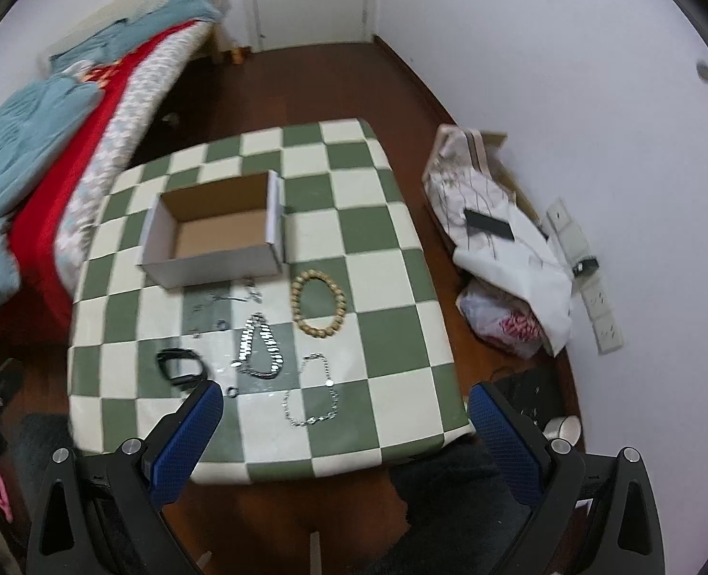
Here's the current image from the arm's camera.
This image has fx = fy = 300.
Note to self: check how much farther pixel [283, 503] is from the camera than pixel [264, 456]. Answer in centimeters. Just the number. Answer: 31.4
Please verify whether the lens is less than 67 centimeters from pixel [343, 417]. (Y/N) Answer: Y
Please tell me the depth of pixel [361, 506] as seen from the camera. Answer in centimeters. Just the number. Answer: 60.2
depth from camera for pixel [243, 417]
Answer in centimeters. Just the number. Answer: 29.5
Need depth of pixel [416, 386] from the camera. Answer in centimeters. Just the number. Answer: 32.2
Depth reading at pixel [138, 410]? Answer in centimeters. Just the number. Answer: 28.1
